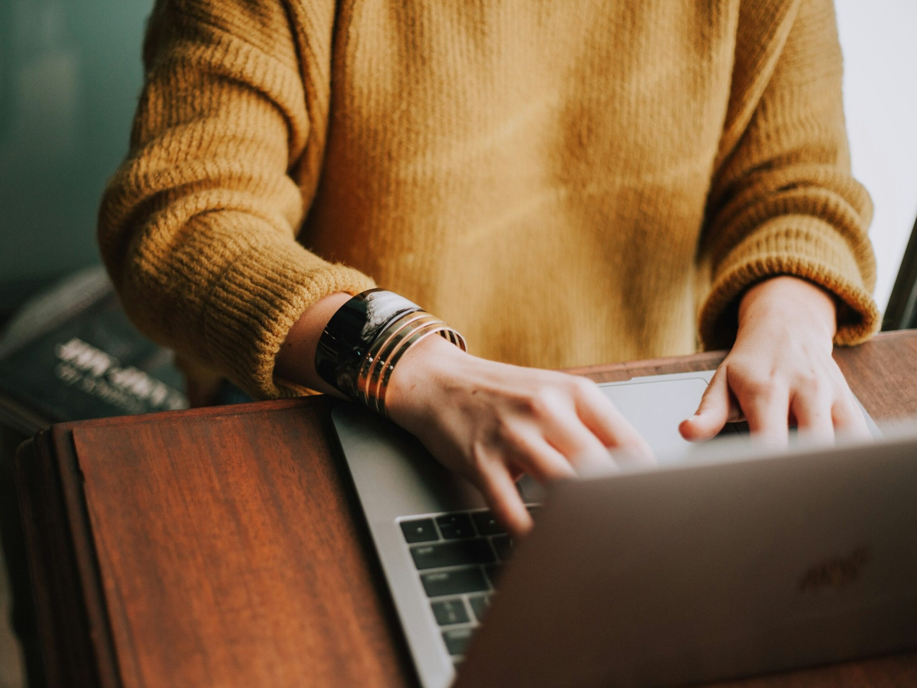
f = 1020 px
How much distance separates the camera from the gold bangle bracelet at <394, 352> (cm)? I'd say 56.7 cm.
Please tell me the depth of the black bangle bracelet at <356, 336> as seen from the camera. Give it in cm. I'd estimate 57.5 cm.
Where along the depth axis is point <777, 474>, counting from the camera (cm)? It's roughly 38.7 cm from the lens.
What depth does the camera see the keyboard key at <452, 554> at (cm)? Maybe 48.8 cm.
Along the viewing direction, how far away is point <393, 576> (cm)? Looks like 47.4 cm.
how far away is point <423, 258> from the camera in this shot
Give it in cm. Point <423, 258> sits about 80.3 cm away.
